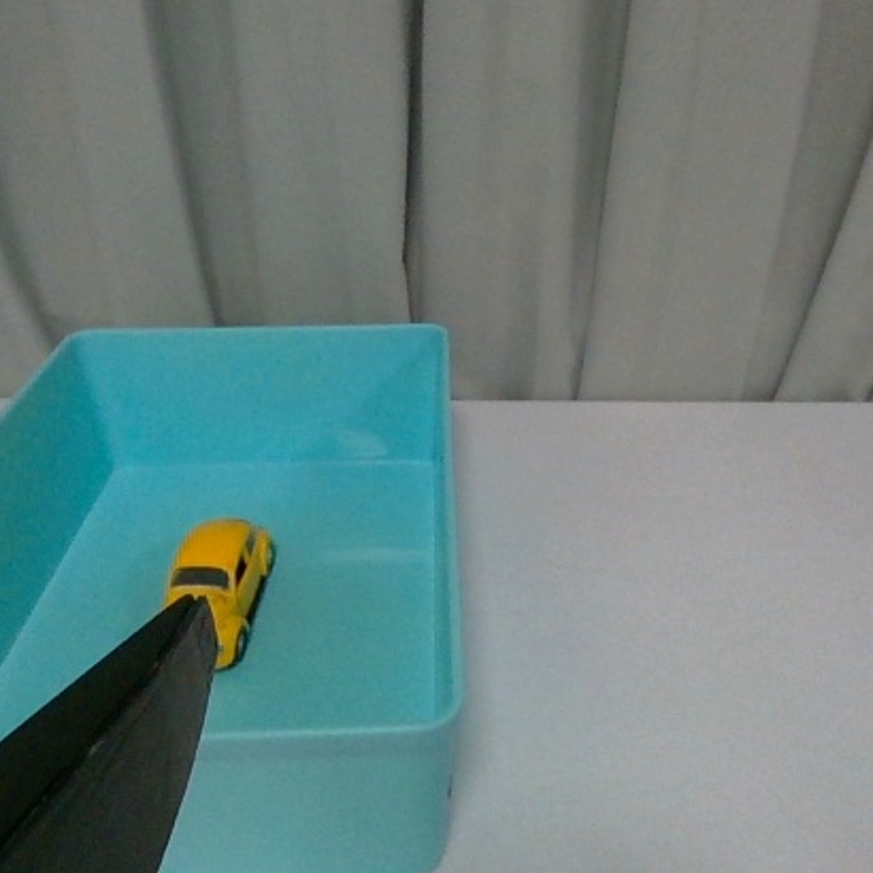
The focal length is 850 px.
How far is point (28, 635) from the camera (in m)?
0.437
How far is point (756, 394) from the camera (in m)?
0.649
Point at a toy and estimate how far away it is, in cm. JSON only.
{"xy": [224, 561], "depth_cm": 41.2}
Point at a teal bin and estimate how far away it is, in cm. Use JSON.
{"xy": [143, 433], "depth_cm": 56.9}
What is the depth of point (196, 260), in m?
0.560
